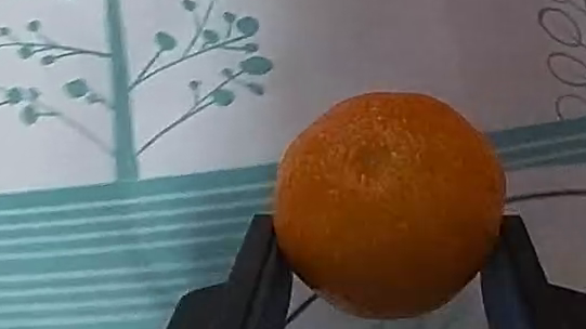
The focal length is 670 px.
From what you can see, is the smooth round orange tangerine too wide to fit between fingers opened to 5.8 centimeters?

No

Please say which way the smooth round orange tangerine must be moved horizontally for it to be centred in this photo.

Left

